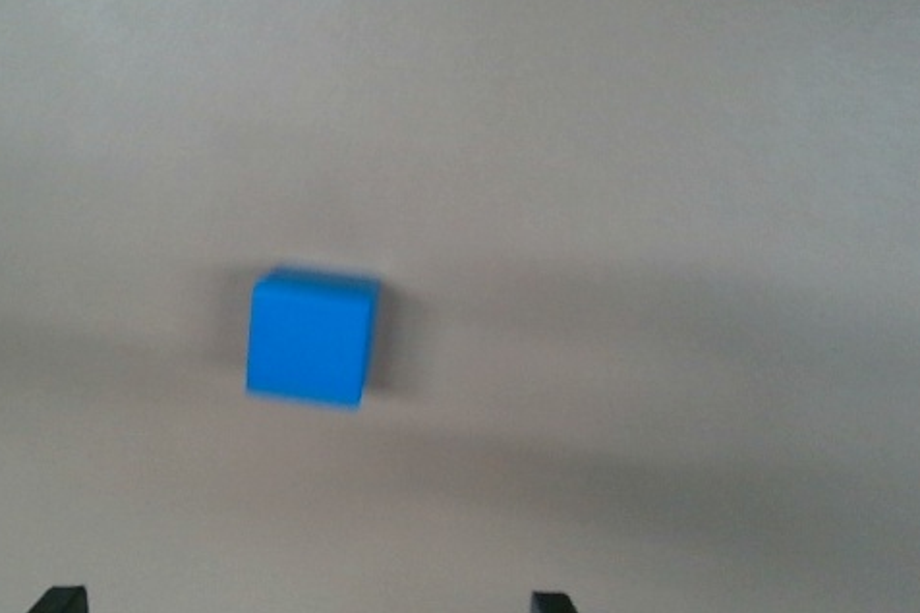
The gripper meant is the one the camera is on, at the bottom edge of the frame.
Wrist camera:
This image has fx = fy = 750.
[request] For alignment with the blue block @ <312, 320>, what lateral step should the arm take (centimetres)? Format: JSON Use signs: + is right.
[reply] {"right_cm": -0.9}
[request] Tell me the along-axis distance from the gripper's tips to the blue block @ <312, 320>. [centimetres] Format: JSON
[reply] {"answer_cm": 13.9}
